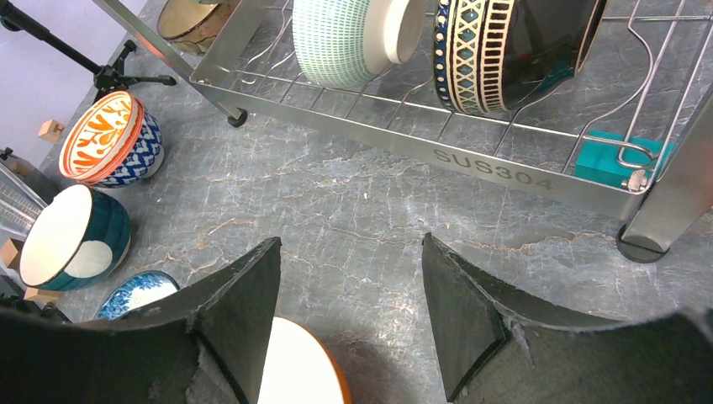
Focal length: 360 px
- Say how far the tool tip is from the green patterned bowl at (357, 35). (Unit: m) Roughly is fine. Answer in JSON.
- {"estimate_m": 0.14}
